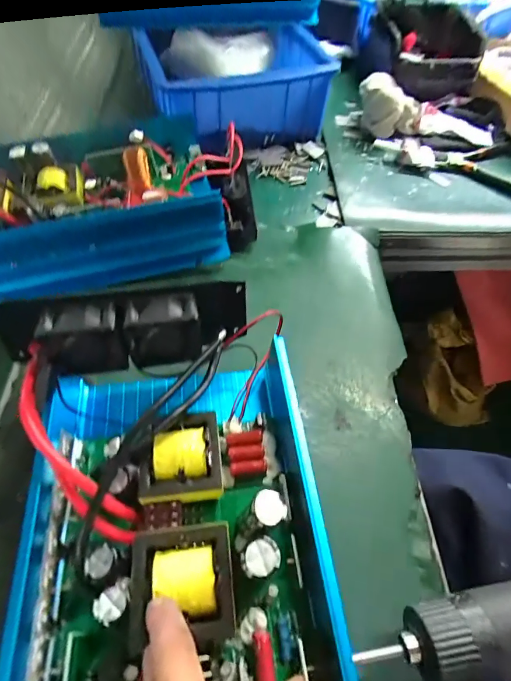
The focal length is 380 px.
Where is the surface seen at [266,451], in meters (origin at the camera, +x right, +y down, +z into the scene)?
(0.007, 0.068, 0.235)

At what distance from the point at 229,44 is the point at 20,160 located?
26.0cm

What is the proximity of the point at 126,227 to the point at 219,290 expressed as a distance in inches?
5.42

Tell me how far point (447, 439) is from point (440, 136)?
34.44 inches

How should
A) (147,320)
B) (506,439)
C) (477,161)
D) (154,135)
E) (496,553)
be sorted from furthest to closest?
(506,439)
(477,161)
(154,135)
(496,553)
(147,320)

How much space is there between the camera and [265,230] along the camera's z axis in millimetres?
379

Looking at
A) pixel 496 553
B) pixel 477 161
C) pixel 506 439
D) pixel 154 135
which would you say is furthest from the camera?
pixel 506 439

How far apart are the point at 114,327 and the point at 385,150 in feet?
1.308

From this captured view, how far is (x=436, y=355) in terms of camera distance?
991 mm

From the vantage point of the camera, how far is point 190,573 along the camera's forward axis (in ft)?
0.576

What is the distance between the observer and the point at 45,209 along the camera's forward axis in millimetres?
311

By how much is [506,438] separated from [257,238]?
1.048 m

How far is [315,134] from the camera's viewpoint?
1.512 ft

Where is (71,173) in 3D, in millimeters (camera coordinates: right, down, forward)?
(-162, -147, 336)

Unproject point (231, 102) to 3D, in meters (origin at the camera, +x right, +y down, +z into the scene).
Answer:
(-0.025, -0.247, 0.397)

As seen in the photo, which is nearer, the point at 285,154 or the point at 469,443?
the point at 285,154

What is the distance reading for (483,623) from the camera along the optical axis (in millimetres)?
179

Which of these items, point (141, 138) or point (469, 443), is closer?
point (141, 138)

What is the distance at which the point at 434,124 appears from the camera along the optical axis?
0.476m

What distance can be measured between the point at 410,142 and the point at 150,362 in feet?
1.397

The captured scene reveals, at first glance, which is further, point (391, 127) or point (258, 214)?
point (391, 127)

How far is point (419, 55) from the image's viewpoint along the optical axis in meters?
0.460

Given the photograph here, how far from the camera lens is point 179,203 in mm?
302
